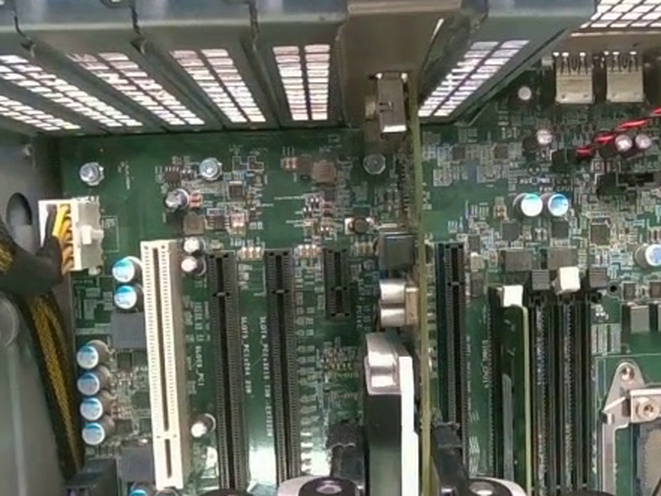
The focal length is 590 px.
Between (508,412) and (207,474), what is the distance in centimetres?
11.2

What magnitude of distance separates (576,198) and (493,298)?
1.95 inches

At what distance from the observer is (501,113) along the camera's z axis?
21.3 cm

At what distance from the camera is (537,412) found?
0.215 meters

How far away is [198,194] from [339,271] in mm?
58

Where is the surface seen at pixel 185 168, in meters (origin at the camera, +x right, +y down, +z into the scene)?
(-0.052, -0.028, 0.214)

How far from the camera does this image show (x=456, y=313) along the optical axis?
0.211 meters

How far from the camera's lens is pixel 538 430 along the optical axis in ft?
0.707

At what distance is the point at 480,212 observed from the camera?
8.46 inches

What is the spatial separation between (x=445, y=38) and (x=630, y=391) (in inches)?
6.40

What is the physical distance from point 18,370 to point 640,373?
21.8 cm

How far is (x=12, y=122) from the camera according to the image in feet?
0.594

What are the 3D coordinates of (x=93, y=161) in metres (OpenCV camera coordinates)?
(-0.084, -0.031, 0.214)

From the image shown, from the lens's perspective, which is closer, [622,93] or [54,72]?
[54,72]

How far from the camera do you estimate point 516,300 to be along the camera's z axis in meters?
0.196

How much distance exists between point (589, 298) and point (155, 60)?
16.1 centimetres

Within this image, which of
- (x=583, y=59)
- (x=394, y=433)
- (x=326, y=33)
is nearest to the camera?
(x=326, y=33)

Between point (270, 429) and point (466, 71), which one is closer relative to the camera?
point (466, 71)

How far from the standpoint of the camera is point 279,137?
21.4 centimetres

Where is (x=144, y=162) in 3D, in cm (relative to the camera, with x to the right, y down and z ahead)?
(-6.6, -3.0, 21.4)

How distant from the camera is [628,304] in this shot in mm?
214

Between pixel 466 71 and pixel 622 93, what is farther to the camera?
pixel 622 93

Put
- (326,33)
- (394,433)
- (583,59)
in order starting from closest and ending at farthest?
(326,33)
(394,433)
(583,59)
